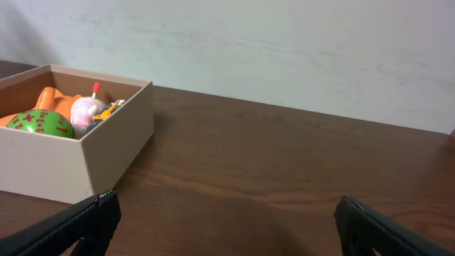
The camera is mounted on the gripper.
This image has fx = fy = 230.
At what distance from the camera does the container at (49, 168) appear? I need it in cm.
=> 25.5cm
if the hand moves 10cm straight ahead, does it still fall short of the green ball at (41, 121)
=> yes
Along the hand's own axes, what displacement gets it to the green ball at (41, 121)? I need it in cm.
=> left by 21.5cm / down by 3.4cm / forward by 17.0cm
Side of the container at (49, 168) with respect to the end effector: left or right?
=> left
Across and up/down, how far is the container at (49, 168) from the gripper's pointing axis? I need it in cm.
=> left by 19.7cm / down by 7.7cm
